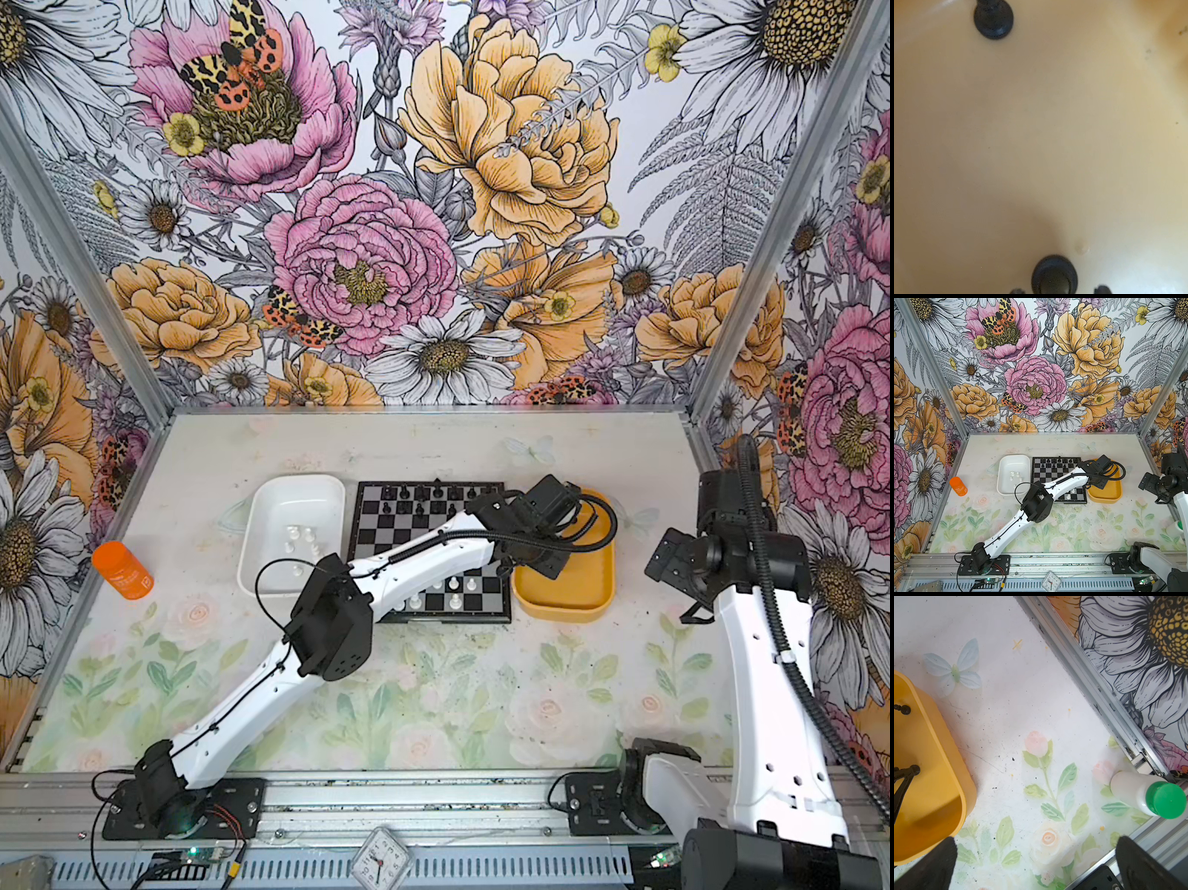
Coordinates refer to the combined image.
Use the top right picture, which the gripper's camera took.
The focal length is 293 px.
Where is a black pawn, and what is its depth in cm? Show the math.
Location: (992, 11)
Opposite edges: (974, 9), (1012, 9)
Span in pixels = 1012 - 974 = 38 px
Actual span ≈ 1.4 cm
Depth = focal length * actual span / span in pixels = 293 * 1.4 / 38 = 10.8 cm
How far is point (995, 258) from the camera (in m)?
0.117
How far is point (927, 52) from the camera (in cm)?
11.9
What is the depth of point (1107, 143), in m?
0.125
